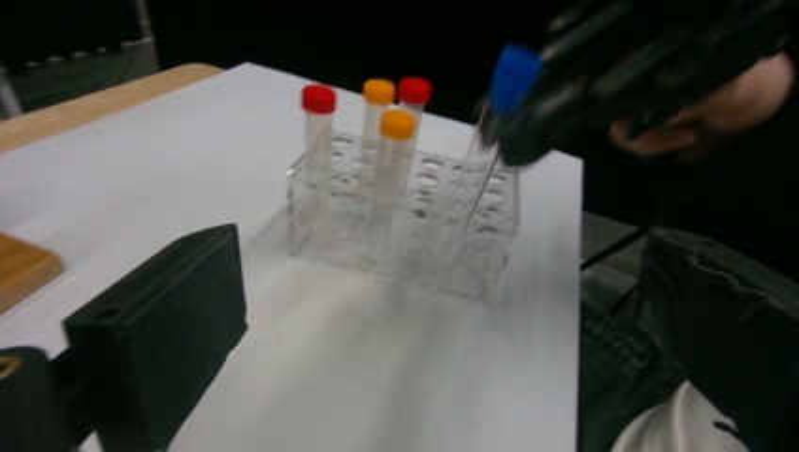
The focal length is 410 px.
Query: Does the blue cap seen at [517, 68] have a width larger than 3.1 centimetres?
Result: Nope
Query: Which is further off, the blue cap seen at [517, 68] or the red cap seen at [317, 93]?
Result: The red cap sits farther back.
